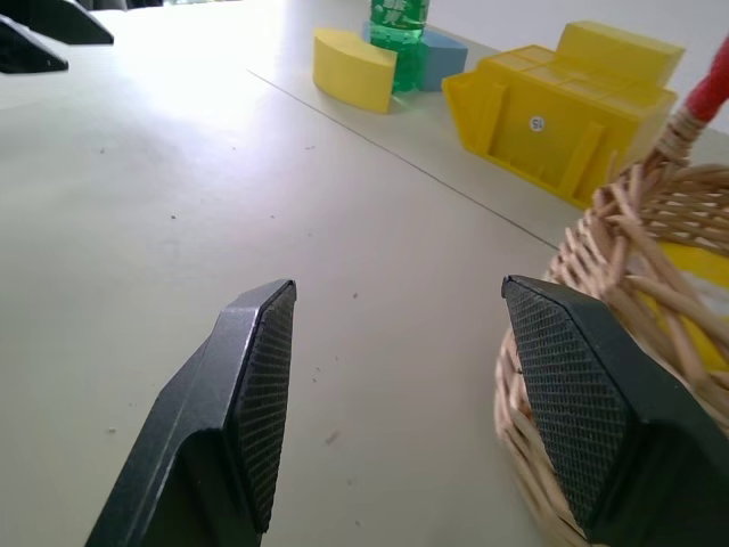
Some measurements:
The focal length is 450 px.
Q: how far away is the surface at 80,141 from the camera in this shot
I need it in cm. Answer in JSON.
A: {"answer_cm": 35.8}
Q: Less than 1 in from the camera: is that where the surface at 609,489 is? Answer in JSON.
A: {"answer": false}
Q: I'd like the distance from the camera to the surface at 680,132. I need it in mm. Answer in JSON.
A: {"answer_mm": 187}
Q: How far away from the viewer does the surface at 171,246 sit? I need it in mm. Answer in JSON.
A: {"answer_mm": 274}
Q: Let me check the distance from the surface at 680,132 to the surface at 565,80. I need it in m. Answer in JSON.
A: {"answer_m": 0.218}
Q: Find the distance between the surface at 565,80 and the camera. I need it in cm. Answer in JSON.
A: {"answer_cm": 37.5}
